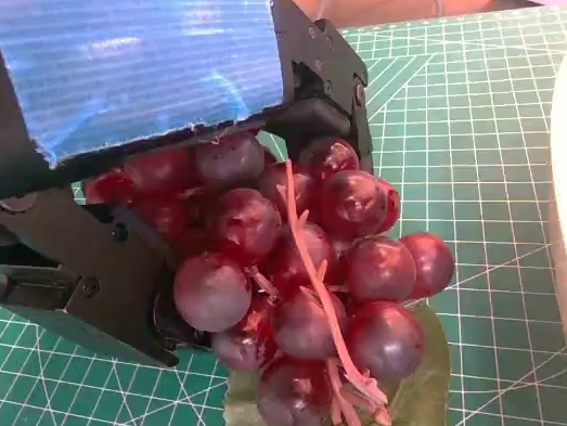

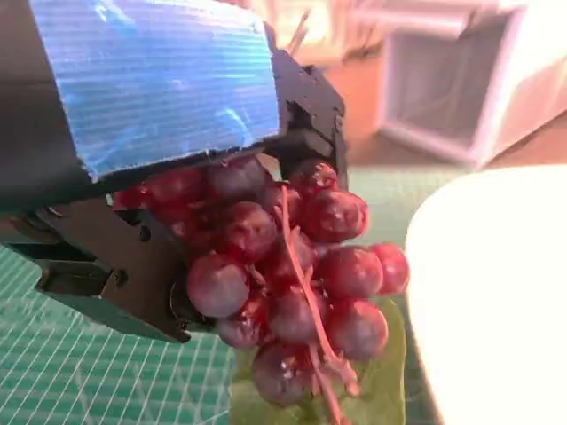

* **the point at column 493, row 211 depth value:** 0.217 meters
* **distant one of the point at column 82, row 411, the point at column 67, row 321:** the point at column 67, row 321
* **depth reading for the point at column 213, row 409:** 0.177 meters
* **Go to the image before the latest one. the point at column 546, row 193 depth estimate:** 0.165 meters
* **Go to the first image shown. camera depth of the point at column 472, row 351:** 0.131 meters
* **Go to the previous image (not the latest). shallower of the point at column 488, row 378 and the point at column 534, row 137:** the point at column 488, row 378
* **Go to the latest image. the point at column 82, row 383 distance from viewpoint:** 0.193 meters
